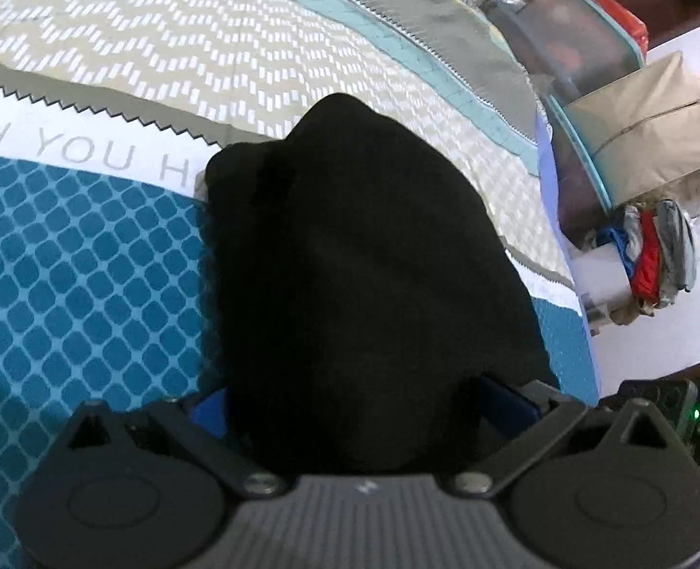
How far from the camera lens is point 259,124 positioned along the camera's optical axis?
0.20m

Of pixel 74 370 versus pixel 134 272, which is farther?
pixel 134 272

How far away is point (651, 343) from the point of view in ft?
4.42

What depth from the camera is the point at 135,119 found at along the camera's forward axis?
14.2 cm

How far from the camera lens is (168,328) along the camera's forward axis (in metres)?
0.12

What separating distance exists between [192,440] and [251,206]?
9.9 cm

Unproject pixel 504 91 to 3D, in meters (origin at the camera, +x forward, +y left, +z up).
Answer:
(0.602, -0.306, 0.395)

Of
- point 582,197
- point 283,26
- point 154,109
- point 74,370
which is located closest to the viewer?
point 74,370

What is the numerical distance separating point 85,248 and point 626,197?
0.92 metres

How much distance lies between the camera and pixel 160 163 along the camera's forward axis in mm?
145

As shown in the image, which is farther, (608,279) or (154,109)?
(608,279)

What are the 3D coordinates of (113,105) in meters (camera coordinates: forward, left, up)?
(0.134, 0.120, 0.090)

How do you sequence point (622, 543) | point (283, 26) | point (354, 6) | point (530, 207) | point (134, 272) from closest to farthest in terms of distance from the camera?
point (622, 543)
point (134, 272)
point (283, 26)
point (354, 6)
point (530, 207)

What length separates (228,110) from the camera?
188 millimetres

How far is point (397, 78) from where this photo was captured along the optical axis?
1.239ft

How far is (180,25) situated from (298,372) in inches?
9.60

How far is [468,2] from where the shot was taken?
2.082 ft

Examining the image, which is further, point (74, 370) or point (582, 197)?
point (582, 197)

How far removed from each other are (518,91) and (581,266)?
0.42m

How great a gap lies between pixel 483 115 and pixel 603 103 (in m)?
0.45

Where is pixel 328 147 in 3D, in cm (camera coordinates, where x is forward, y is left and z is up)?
(13.6, 0.9, 5.4)

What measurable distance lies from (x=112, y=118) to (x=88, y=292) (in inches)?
3.58

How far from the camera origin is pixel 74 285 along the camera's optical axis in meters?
0.10
